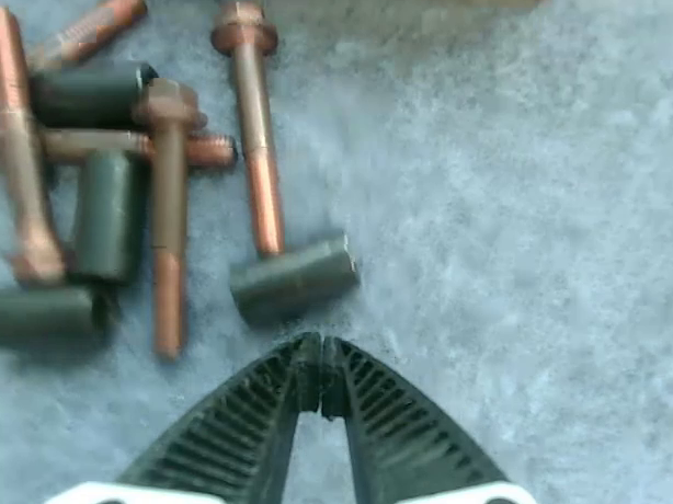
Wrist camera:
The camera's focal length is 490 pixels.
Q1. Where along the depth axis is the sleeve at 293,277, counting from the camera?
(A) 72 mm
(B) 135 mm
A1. (B) 135 mm

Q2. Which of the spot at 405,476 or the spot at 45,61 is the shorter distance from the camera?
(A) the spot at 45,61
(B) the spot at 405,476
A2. (B) the spot at 405,476

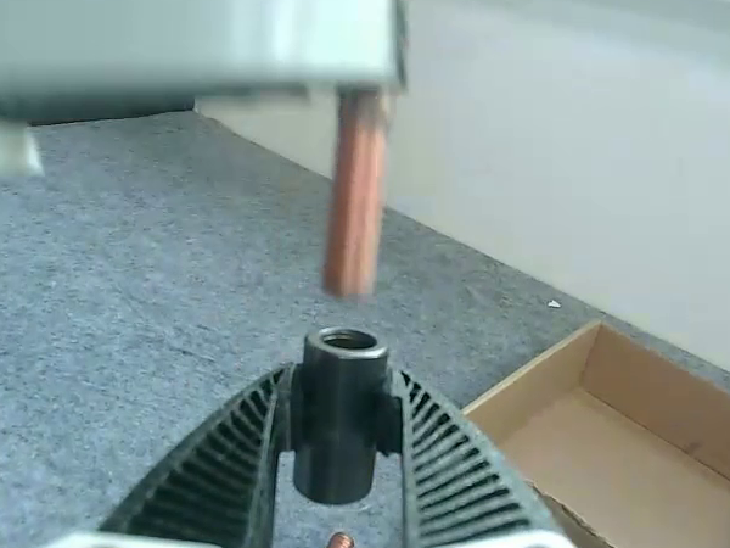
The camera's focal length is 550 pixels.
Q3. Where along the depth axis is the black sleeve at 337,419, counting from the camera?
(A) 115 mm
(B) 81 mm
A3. (A) 115 mm

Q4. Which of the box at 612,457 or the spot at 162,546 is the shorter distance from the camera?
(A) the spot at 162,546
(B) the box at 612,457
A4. (A) the spot at 162,546

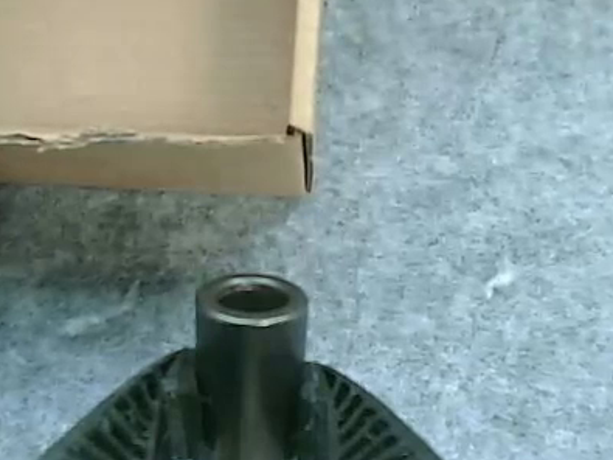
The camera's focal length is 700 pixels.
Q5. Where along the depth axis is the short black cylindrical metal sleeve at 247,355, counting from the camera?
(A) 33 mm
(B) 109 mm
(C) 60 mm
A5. (B) 109 mm

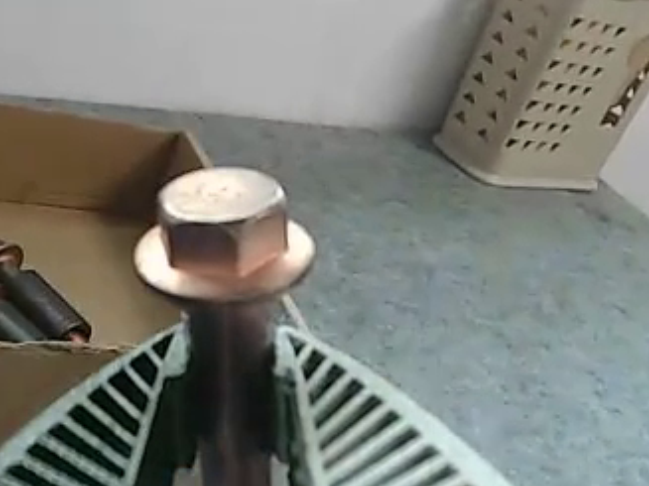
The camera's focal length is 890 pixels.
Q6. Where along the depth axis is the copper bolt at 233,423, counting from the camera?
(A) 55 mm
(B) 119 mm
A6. (B) 119 mm

